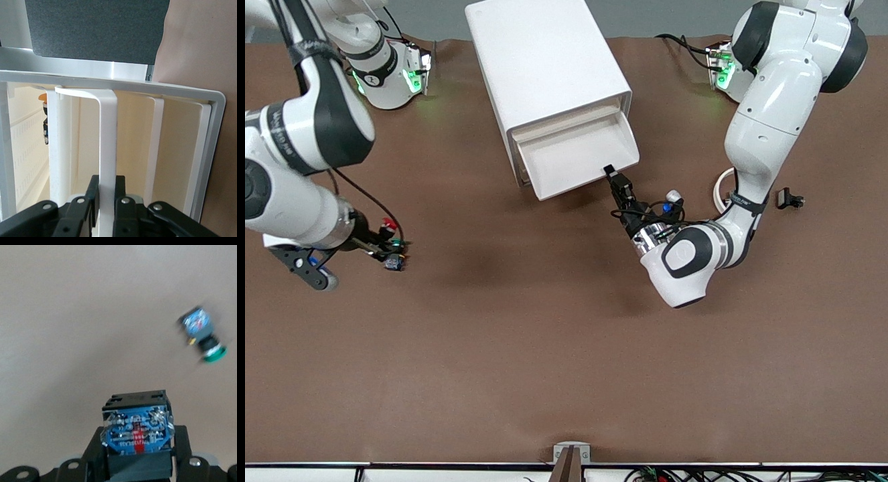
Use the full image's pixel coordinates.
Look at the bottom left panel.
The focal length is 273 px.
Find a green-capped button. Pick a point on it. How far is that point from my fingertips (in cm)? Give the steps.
Where the fingertips would meet: at (141, 440), depth ≈ 16.4 cm
Green-capped button: at (205, 339), depth ≈ 39.0 cm
Ahead = object depth − fingertip depth = 39.0 − 16.4 = 22.6 cm
Right of the fingertips ≈ 7.6 cm
Down from the fingertips ≈ -6.2 cm
Distance = √(ahead² + right² + down²) = √(22.6² + 7.6² + (-6.2)²) = 24.6 cm
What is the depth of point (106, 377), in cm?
41.3
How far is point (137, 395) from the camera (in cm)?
16.0
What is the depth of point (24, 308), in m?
0.376
